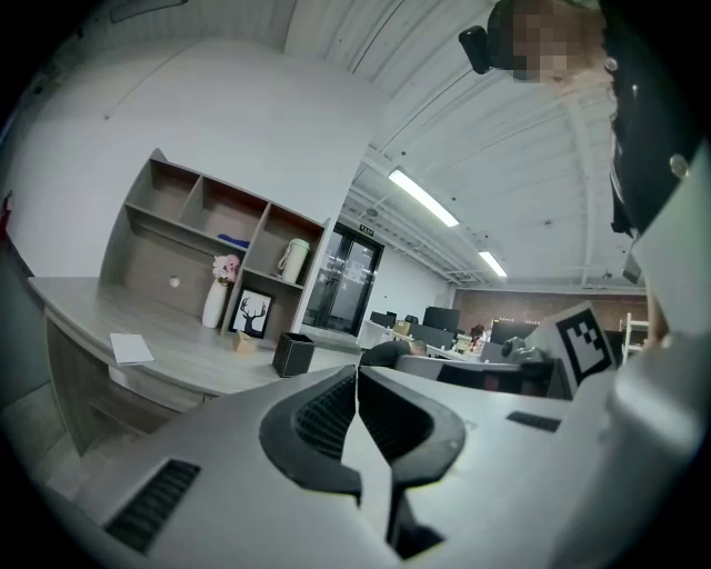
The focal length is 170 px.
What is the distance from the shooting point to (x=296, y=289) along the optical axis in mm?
769

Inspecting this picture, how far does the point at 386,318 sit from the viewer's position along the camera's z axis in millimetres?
3254

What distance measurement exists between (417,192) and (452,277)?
12.276 feet

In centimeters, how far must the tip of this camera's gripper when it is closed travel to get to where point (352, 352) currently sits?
358.6

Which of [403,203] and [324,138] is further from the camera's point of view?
[403,203]

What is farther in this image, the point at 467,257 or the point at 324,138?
the point at 467,257

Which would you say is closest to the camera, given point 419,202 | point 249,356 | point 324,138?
point 249,356

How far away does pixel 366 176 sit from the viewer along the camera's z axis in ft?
7.44

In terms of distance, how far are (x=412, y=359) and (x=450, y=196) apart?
8.979 ft

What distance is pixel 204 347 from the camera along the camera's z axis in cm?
38.9

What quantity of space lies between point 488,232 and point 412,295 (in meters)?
2.38

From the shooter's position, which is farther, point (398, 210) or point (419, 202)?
point (398, 210)

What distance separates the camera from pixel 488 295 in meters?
4.08

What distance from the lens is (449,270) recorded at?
4454mm

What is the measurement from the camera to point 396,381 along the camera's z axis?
8.1 cm

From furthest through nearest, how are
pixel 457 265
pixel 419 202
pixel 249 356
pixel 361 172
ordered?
pixel 457 265 → pixel 419 202 → pixel 361 172 → pixel 249 356

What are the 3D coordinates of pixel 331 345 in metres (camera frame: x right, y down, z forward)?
(-0.449, 1.220, 3.239)

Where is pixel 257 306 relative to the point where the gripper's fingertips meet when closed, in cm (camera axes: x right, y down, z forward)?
(-43.0, 4.2, 56.1)

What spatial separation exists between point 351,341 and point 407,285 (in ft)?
6.61

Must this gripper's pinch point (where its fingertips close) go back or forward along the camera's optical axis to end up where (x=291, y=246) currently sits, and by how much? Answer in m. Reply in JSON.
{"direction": "forward", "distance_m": 0.580}

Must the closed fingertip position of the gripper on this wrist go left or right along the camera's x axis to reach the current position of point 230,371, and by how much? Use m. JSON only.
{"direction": "left", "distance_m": 0.324}

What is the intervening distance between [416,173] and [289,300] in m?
2.27

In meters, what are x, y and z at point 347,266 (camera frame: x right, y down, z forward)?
(-0.152, -0.407, 3.702)

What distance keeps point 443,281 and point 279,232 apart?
5214 millimetres

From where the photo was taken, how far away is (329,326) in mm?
3541

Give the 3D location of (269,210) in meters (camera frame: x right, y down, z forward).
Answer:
(-0.346, -0.303, 0.612)

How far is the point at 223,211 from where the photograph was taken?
1.978 ft
